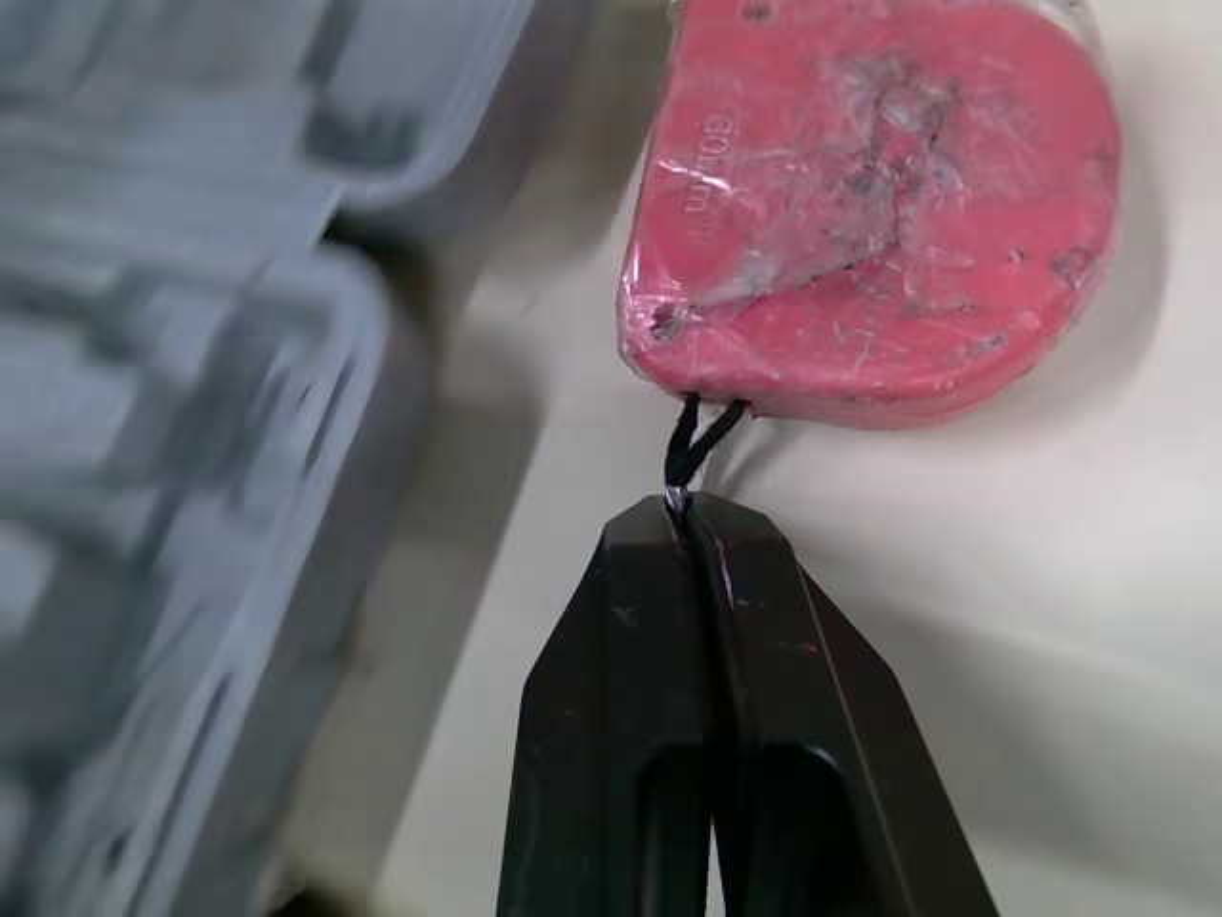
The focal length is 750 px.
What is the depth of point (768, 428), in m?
0.102
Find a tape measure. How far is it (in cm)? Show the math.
Position in the image: (879, 230)
Endpoints: (641, 178), (1113, 236)
Apparent size = sqrt((1113 - 641)^2 + (236 - 178)^2) = 476 px
Physical size ≈ 5.5 cm
Depth = focal length * physical size / apparent size = 750 * 5.5 / 476 = 8.7 cm
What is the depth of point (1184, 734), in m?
0.084
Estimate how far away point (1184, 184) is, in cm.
9.7
